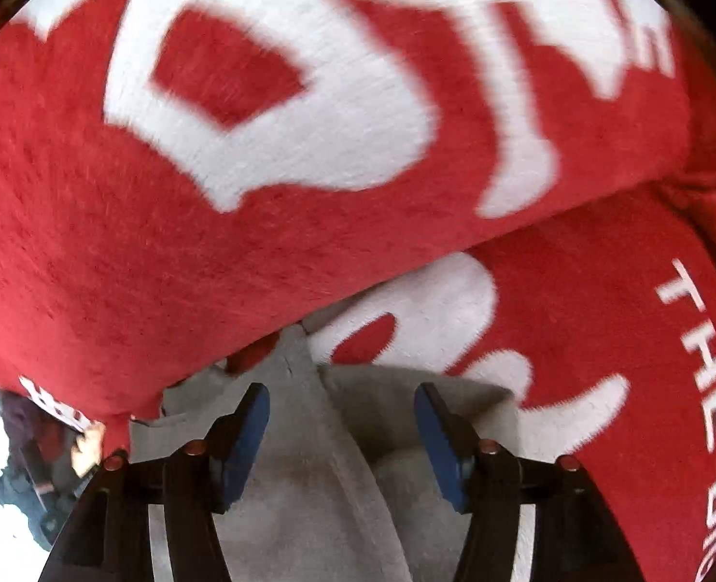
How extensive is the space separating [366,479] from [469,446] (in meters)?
0.068

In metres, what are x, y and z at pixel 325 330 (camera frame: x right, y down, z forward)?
(-0.018, 0.022, 0.166)

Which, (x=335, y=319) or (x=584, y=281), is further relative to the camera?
(x=335, y=319)

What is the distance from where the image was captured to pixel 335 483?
0.126m

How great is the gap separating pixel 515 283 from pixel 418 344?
56mm

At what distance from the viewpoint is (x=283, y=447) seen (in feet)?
0.473

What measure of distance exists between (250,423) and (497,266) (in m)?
0.129

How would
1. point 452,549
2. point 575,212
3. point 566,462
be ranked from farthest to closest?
point 575,212, point 452,549, point 566,462

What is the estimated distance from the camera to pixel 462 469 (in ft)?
0.230

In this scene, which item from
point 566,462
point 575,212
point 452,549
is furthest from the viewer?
point 575,212

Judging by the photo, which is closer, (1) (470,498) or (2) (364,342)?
(1) (470,498)

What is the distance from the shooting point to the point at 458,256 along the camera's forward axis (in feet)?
0.482

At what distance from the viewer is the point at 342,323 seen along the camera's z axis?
0.533 ft

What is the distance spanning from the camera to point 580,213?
0.389ft

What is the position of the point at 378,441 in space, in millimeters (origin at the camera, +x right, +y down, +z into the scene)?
(11, 76, 138)

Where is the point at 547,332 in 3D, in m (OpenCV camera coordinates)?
(0.086, 0.017, 0.113)

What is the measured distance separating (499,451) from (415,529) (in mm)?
70

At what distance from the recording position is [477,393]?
12.3cm

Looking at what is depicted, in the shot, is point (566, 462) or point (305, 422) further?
point (305, 422)

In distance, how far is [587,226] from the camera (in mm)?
114

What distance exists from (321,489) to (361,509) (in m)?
0.024

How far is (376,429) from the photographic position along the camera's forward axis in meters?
0.140

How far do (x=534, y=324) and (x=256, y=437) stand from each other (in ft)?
0.422
